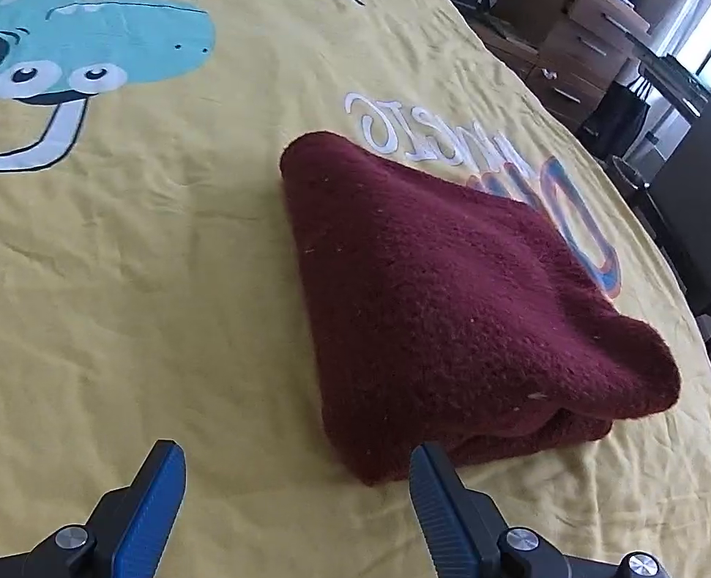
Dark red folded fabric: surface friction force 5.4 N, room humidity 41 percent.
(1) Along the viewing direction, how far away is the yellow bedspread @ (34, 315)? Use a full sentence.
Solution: The estimated depth of the yellow bedspread @ (34, 315) from the camera is 8.9 in.
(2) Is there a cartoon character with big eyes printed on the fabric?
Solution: Yes, there is.
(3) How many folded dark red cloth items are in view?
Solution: Just one.
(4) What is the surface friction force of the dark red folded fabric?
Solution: The surface friction force of the dark red folded fabric is 5.4 N.
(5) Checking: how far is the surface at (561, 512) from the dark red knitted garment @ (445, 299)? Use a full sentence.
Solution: From the surface at (561, 512) to the dark red knitted garment @ (445, 299) it is 7.4 in.
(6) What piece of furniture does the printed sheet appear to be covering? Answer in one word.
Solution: Bed
